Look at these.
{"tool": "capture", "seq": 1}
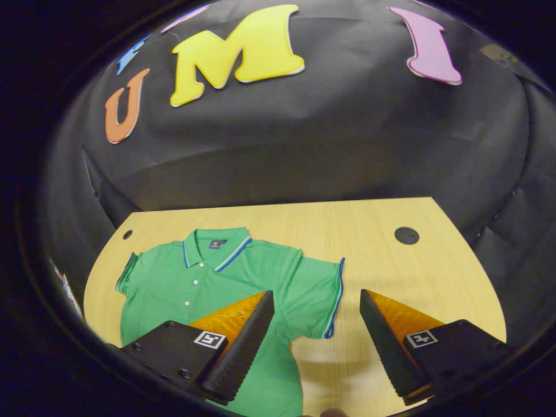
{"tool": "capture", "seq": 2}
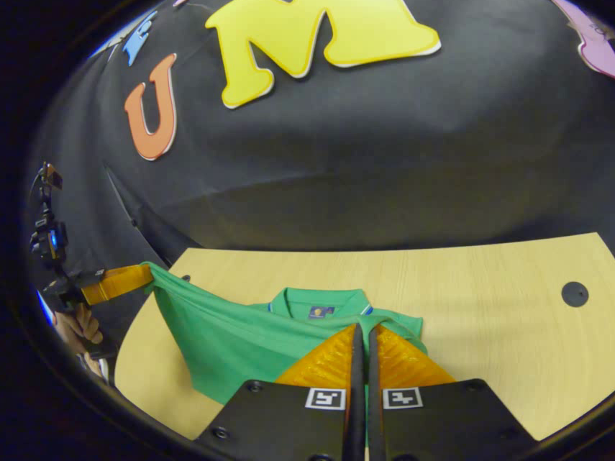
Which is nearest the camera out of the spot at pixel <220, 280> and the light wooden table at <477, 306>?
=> light wooden table at <477, 306>
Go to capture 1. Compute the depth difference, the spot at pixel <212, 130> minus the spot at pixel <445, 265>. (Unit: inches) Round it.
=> 7
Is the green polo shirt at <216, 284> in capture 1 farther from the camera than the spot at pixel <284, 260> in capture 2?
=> No
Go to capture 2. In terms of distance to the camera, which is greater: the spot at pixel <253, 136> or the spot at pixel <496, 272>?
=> spot at pixel <253, 136>
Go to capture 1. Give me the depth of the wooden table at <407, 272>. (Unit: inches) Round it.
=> 10
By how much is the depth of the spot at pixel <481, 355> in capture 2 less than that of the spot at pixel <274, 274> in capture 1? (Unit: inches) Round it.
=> 5
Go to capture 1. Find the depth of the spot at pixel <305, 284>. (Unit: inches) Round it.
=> 11
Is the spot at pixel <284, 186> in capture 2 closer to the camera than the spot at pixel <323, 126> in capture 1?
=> No
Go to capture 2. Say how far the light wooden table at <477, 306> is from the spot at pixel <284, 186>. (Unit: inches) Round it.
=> 15
